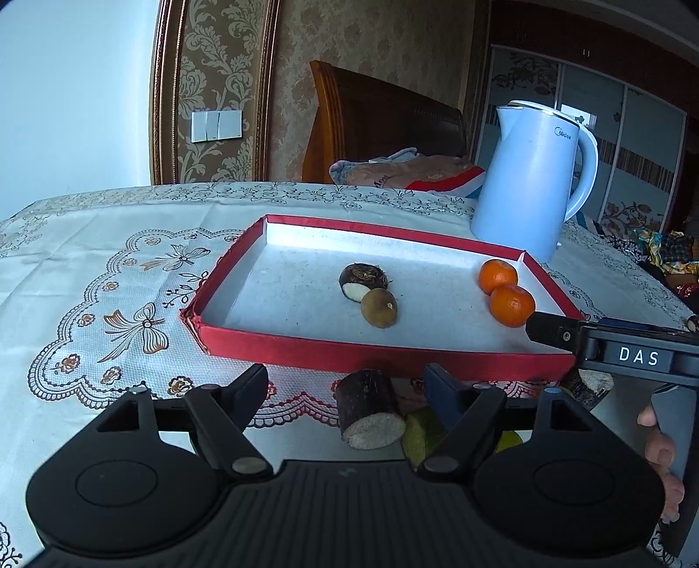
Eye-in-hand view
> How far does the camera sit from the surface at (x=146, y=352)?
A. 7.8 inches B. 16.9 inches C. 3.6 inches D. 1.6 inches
A
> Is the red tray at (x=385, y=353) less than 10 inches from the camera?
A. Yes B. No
A
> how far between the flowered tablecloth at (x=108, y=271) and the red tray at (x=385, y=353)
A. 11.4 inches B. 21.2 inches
A
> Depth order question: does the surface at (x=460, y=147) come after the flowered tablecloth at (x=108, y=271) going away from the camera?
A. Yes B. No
A
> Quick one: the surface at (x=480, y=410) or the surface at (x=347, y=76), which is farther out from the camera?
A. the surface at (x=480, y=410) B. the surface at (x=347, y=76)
B
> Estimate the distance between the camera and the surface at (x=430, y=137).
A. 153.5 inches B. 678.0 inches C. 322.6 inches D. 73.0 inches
D
